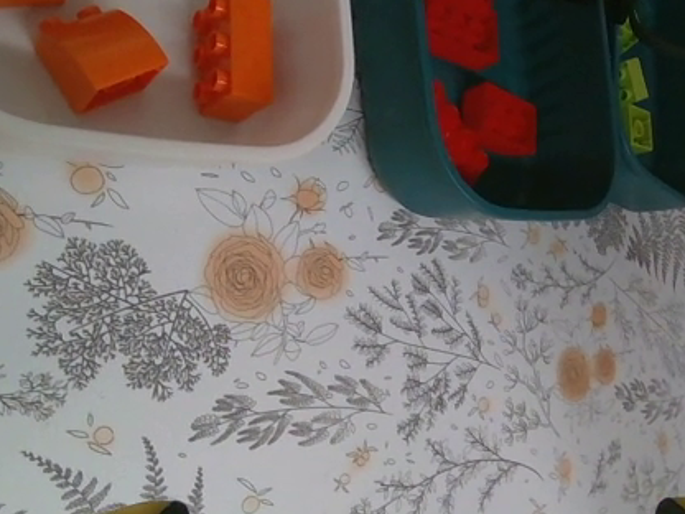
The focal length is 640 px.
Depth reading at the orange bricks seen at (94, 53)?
approx. 24.8 cm
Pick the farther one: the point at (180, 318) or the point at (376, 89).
the point at (376, 89)
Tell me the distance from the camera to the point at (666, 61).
approx. 54.5 cm
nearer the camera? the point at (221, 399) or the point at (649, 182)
the point at (221, 399)
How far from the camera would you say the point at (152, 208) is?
approx. 28.5 cm
